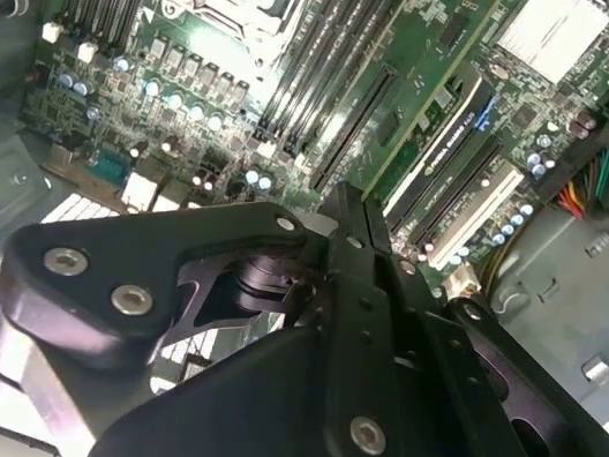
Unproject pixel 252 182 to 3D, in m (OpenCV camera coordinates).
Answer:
(-0.034, -0.030, 0.301)

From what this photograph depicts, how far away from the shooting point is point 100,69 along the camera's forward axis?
28.0 centimetres

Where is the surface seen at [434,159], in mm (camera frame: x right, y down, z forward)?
(63, -33, 221)

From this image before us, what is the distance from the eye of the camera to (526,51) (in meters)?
0.25

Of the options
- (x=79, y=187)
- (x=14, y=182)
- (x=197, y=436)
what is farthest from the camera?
(x=79, y=187)

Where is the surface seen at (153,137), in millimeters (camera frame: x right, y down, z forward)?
(-97, -59, 300)

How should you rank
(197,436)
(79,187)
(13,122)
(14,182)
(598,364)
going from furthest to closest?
(79,187) → (13,122) → (14,182) → (598,364) → (197,436)

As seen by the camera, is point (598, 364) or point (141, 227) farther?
point (598, 364)

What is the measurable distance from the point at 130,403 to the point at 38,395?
16 millimetres

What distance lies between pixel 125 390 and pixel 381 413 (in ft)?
0.13

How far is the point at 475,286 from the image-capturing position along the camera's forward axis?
31.0cm

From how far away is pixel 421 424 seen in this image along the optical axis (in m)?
0.08

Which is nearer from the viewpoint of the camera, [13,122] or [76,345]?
[76,345]

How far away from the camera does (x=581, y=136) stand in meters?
0.27

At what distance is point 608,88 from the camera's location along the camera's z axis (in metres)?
0.26

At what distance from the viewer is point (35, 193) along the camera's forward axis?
10.22 inches

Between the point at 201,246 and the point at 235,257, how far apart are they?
0.036 ft

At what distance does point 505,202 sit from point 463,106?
12.3 cm

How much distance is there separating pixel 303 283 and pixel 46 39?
25.0 centimetres

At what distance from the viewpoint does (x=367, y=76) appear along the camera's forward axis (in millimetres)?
270

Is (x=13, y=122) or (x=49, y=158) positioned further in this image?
(x=49, y=158)

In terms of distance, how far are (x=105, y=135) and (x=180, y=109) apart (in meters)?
0.06

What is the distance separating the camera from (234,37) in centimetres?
26.0
